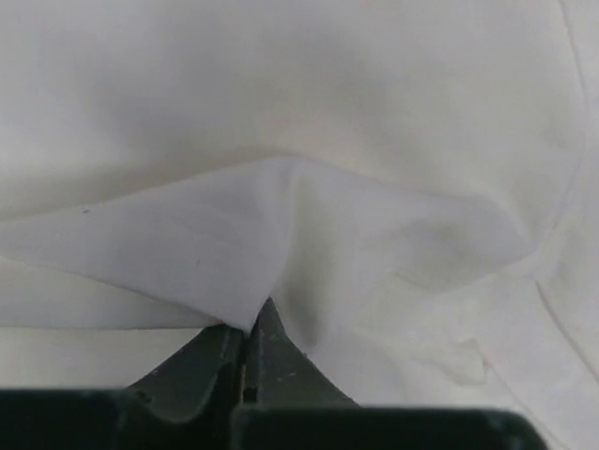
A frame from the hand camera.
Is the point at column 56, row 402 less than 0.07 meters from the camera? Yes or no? Yes.
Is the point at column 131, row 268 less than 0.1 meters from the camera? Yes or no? No.
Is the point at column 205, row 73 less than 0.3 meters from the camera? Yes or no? Yes.
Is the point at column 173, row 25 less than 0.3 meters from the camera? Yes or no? Yes.
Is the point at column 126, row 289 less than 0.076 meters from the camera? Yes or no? No.
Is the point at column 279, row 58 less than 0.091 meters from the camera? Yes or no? No.
